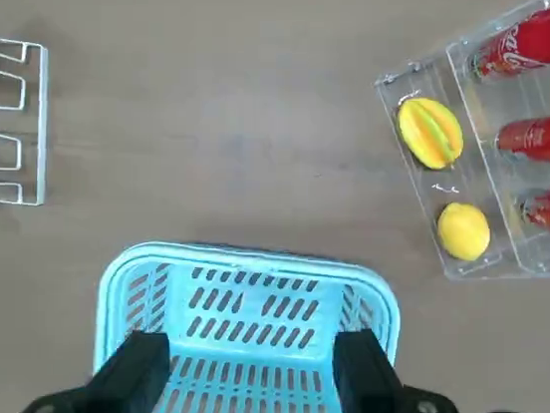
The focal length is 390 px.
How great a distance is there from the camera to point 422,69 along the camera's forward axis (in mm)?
547

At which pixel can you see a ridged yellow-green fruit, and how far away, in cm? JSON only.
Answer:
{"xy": [430, 134], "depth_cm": 50.1}

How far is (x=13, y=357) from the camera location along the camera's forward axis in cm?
59.9

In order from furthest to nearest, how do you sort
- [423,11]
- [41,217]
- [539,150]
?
[41,217] → [423,11] → [539,150]

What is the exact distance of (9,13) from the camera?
0.547 metres

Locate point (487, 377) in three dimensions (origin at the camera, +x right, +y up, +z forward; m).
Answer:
(0.339, -0.273, 0.599)

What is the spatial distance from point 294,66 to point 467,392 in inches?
22.57

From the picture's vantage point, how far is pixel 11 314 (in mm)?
592

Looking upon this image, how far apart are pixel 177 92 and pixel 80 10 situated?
17.5 cm

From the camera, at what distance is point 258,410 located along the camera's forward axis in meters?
0.479

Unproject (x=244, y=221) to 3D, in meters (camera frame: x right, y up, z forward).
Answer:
(-0.045, -0.023, 0.576)

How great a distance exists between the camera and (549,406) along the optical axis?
1.979 feet

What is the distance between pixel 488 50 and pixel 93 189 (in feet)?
1.789

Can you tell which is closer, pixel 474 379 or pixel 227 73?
pixel 227 73

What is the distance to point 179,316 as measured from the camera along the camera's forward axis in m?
0.589

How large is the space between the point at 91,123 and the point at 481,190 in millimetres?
582

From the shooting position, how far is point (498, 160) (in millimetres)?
563

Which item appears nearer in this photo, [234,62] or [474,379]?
[234,62]
